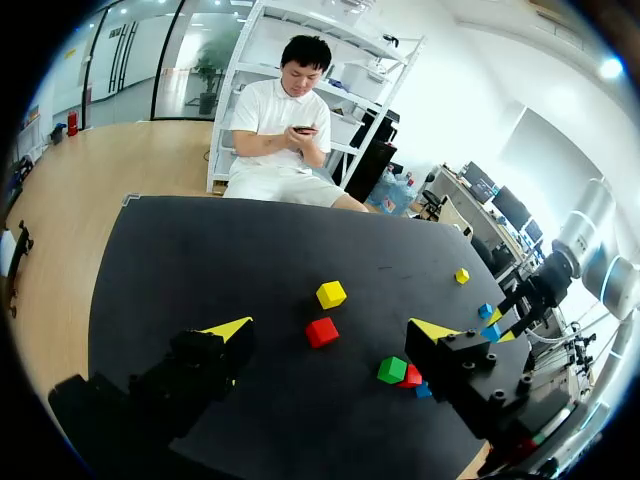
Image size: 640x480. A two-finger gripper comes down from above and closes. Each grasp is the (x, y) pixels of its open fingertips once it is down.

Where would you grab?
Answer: [[317, 283], [338, 313]]

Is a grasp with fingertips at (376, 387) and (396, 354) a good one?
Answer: Yes

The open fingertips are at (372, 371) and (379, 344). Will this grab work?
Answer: No

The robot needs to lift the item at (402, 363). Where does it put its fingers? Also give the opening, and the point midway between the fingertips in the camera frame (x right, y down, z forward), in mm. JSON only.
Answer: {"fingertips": [[383, 393], [393, 351]], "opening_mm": 75, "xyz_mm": [89, 193, 268]}

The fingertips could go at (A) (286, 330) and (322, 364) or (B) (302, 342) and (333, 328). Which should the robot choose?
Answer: B

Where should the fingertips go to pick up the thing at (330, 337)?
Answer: [[301, 318], [334, 353]]

